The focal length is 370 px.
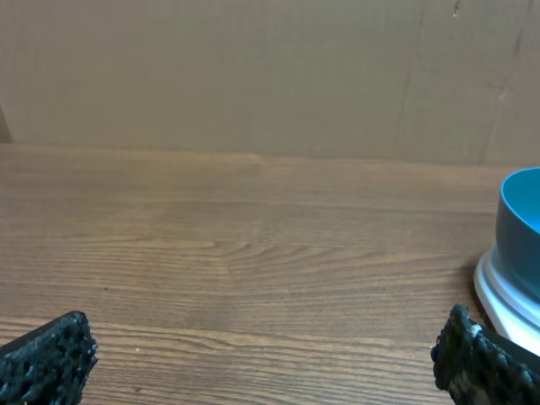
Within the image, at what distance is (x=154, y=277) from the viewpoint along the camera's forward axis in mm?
361

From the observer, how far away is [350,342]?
0.296 meters

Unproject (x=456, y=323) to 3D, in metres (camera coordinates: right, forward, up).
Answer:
(0.047, 0.092, -0.031)

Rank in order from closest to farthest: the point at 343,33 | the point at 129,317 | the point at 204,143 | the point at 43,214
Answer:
the point at 129,317 → the point at 43,214 → the point at 343,33 → the point at 204,143

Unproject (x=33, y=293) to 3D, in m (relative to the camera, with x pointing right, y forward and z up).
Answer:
(-0.221, 0.340, -0.085)

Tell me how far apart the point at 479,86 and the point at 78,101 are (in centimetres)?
64.7

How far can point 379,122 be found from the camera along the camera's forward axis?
0.591 metres

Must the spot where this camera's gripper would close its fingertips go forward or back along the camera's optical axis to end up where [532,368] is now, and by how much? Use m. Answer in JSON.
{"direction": "back", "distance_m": 0.029}

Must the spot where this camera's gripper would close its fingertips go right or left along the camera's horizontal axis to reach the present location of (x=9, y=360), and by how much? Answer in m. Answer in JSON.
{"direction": "left", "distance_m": 0.049}

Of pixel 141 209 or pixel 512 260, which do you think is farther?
pixel 141 209

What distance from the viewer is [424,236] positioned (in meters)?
0.424

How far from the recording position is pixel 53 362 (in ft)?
0.264

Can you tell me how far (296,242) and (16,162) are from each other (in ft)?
1.596

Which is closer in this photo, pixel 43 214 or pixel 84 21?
pixel 43 214

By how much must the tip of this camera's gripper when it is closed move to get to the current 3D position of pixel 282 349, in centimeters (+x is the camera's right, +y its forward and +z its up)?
(1.1, 19.5, -8.3)

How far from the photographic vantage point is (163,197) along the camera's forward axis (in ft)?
1.627

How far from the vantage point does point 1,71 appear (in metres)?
0.602

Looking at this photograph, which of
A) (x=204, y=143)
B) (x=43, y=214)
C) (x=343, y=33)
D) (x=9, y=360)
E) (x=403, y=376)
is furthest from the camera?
(x=204, y=143)

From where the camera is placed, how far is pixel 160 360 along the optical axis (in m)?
0.280

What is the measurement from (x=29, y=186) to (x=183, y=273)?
1.035 feet

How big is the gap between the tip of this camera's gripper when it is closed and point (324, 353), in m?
0.214

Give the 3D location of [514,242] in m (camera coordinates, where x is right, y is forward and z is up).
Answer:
(0.188, 0.277, -0.031)

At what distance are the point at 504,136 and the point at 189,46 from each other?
52.1 centimetres

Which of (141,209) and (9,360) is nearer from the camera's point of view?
(9,360)

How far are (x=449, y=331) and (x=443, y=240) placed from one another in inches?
14.03

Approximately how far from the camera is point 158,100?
23.72 inches

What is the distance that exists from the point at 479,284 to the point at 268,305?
7.57 inches
